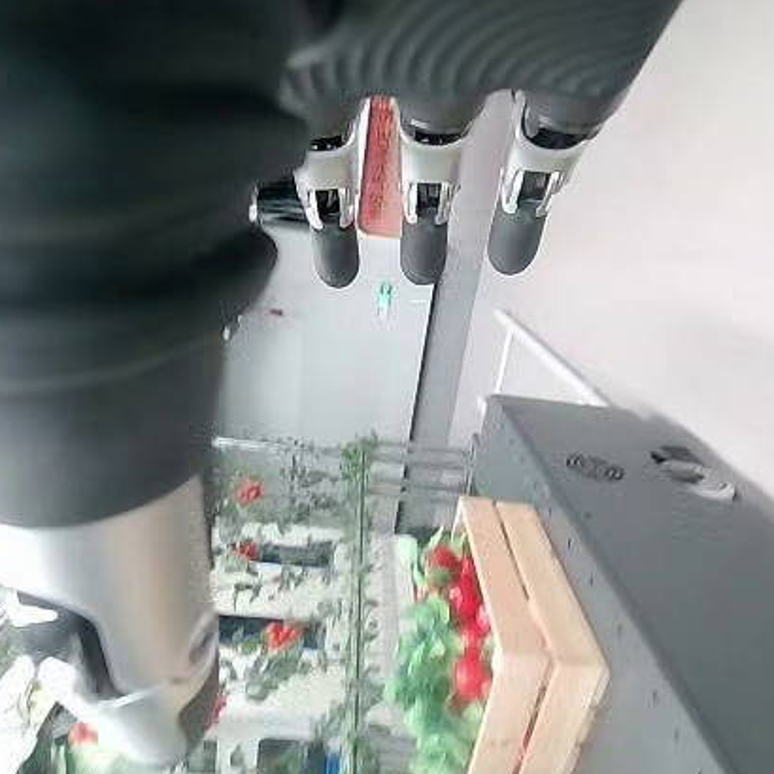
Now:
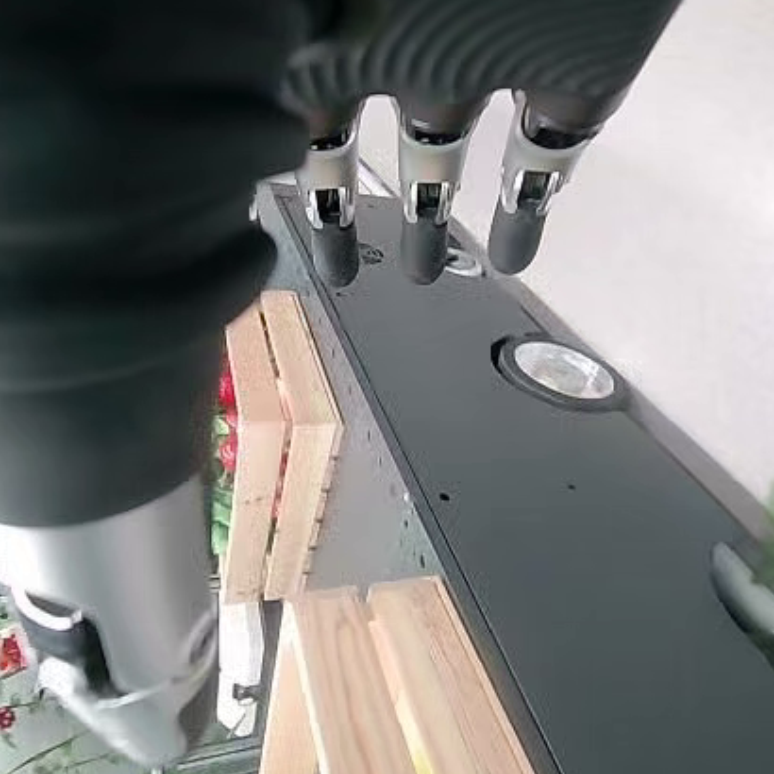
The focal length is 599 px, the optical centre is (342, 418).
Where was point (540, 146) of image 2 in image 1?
on the gripper
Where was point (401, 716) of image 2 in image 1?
out of view
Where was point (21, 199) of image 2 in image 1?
on the gripper
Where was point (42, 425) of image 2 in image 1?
on the gripper
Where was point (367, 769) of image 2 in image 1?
out of view
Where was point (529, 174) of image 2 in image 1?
on the gripper
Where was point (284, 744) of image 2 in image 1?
out of view
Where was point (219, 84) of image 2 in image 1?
on the gripper
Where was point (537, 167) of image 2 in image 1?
on the gripper
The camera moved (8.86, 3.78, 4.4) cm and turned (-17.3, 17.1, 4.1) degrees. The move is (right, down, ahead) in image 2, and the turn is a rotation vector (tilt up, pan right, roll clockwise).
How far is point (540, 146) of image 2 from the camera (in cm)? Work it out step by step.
Same point in image 1: it moves with the camera, so can't triangulate
Depth by eye ≈ 15.5 cm
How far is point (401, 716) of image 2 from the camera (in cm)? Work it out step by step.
Same point in image 1: out of view, so can't triangulate
Depth by eye ≈ 38.4 cm
